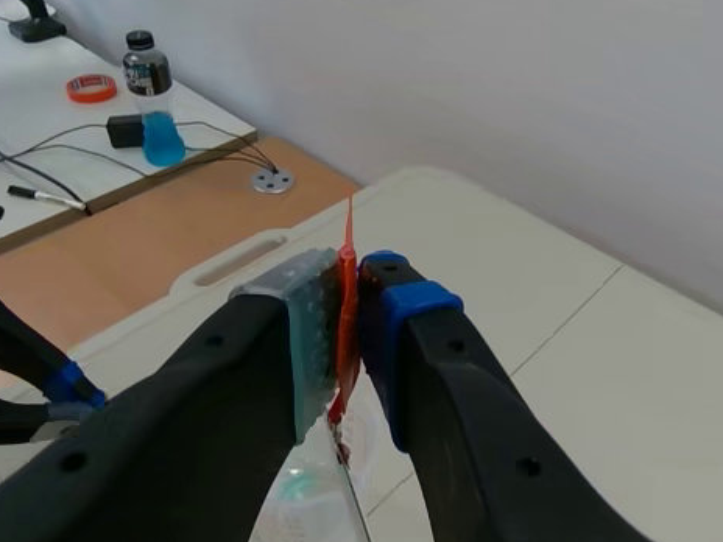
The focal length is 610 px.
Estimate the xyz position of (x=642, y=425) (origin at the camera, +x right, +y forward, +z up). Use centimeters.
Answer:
(22.3, 46.8, -12.3)

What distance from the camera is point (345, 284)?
0.125 metres

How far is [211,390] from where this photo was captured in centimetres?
8.2

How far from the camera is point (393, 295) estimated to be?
10.5cm

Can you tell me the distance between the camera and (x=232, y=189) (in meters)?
1.075

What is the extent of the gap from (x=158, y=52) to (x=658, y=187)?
77.9 centimetres

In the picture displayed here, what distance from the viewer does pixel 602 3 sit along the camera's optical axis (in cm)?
61.5

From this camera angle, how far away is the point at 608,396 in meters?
0.489

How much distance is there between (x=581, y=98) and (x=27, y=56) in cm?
128.2

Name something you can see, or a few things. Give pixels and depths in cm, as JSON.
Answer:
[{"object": "tape roll", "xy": [91, 87], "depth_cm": 129.3}, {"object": "wooden desk", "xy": [139, 207], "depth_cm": 103.0}, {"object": "small bottle", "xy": [142, 63], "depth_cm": 98.2}]

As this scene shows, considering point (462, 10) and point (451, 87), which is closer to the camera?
point (462, 10)

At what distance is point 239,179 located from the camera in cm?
109.5

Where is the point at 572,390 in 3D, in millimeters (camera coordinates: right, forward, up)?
(175, 494, -99)

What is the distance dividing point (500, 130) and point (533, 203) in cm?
10.9

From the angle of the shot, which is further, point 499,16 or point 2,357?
point 499,16

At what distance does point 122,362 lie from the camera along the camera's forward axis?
0.509 metres

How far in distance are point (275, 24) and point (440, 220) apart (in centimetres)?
57.2

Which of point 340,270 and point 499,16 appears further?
point 499,16
